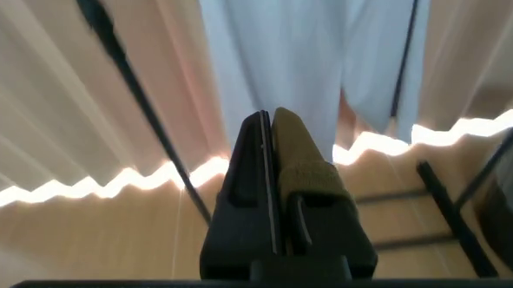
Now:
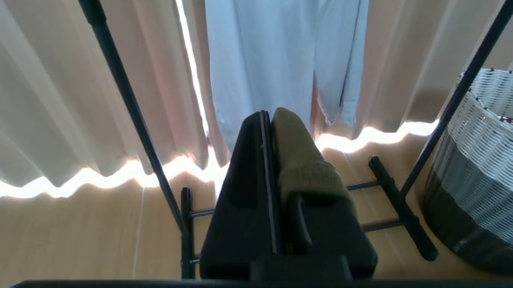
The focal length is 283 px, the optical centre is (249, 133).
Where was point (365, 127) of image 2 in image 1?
[413, 126]
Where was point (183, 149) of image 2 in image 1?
[217, 151]
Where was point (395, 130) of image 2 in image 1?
[449, 130]
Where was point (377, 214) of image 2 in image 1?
[425, 227]
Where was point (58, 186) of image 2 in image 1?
[103, 185]
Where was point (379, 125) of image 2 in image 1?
[430, 123]
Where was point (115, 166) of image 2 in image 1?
[153, 166]
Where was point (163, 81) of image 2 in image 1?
[194, 88]
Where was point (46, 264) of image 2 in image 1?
[94, 260]
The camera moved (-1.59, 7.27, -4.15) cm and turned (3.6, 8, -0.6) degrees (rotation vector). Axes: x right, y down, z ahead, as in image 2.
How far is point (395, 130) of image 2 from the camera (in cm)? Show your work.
Same point in image 1: (449, 130)
Lens distortion: small
Corrected for the turn = (449, 130) rotated by (-3.6, -8, 0.6) degrees = (395, 149)
Disparity in y = 149 - 130 = 19 px
Pixels from centre = 149 - 133 = 16 px
Depth = (focal length * move down - pixels from centre * move ahead) / disparity = (283 * 7.27 - 16 * (-4.15)) / 19 = (2057.41 - (-66.4)) / 19 = 2123.81 / 19 = 111.8 cm
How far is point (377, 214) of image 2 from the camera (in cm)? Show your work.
Same point in image 1: (425, 227)
Lens distortion: small
Corrected for the turn = (425, 227) rotated by (-3.6, -8, 0.6) degrees = (376, 241)
Disparity in y = 241 - 214 = 27 px
Pixels from centre = 241 - 133 = 108 px
Depth = (focal length * move down - pixels from centre * move ahead) / disparity = (283 * 7.27 - 108 * (-4.15)) / 27 = (2057.41 - (-448.2)) / 27 = 2505.61 / 27 = 92.8 cm
